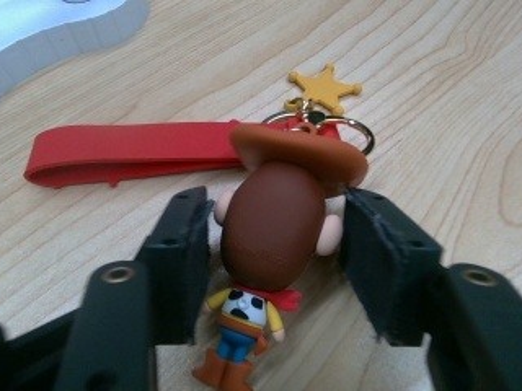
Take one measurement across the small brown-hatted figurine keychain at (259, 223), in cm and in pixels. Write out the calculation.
Actual size ≈ 3.1 cm
Endpoints: (215, 214), (337, 241)
Size in the image = √((337 - 215)² + (241 - 214)²) = 125 px
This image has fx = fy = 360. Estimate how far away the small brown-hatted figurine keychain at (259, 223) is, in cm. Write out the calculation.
Distance from the camera = focal length · actual size / size in the image = 360 · 3.1 / 125 = 8.9 cm
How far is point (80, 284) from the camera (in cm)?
10.8
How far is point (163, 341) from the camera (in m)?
0.07
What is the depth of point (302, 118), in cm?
12.3
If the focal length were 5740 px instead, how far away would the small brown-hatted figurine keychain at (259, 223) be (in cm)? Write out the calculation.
Distance from the camera = focal length · actual size / size in the image = 5740 · 3.1 / 125 = 142.4 cm
